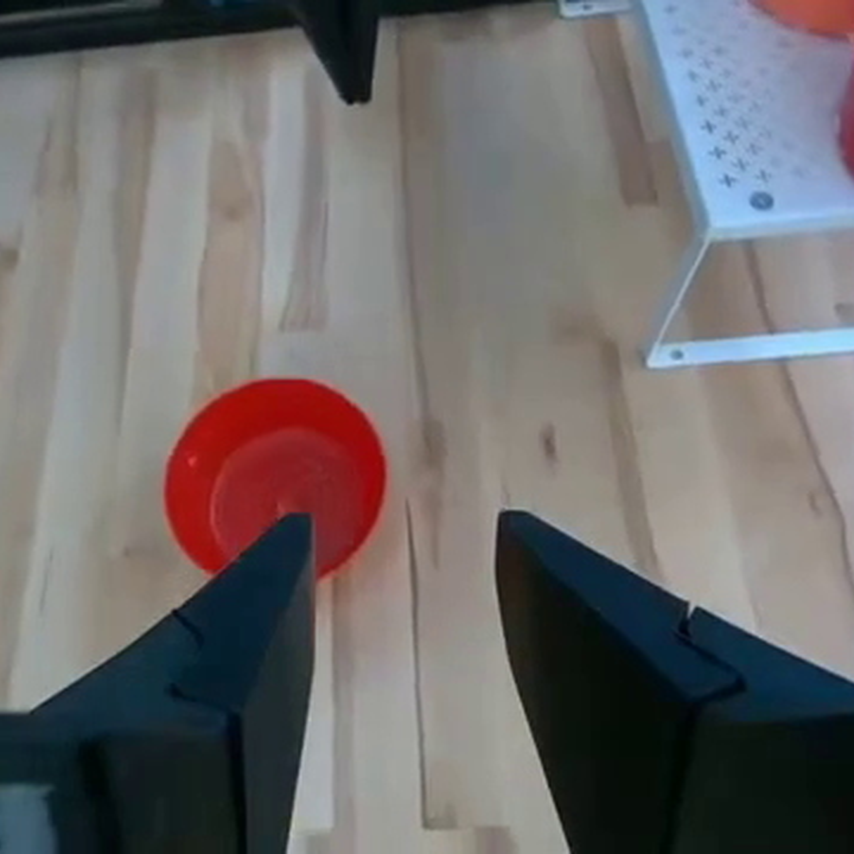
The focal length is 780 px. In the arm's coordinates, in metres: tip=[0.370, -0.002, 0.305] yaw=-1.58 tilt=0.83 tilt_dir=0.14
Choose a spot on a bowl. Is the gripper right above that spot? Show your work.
Bowl: pixel (276, 482)
Going straight down, the gripper lands at: (467, 736)
Offset right in the picture: about -0.101 m
Offset up in the picture: about 0.137 m
Picture right, in the arm's axes = (cos(yaw), sin(yaw)) = (cos(-1.58), sin(-1.58)) = (-0.009, -1.000)
Picture up, in the arm's axes = (-sin(yaw), cos(yaw)) = (1.000, -0.009)
Move = offset right * picture right + offset up * picture up = -0.101 * (-0.009, -1.000) + 0.137 * (1.000, -0.009) = (0.138, 0.100) m
Goal = tip + move = (0.370, -0.002) + (0.138, 0.100) = (0.508, 0.098) m
Distance to move = sqrt(0.138^2 + 0.100^2) = 0.170 m
Lined up (within 0.02 m)? 0.170 >= 0.02, so no
